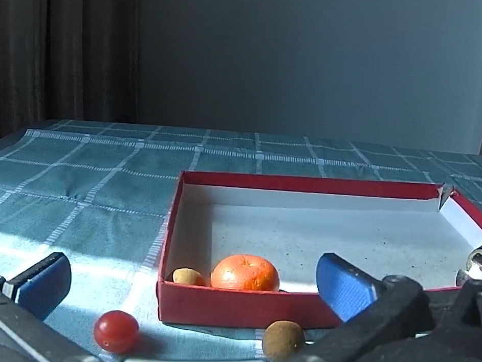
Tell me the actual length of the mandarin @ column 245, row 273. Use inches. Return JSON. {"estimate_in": 1.7}
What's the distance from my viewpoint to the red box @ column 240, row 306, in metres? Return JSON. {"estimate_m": 0.216}
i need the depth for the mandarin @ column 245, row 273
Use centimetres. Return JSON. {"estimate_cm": 23.0}
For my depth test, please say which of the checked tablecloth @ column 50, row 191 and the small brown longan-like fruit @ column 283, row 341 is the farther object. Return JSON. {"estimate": "checked tablecloth"}
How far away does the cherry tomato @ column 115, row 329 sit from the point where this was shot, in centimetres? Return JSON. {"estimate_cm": 19.3}
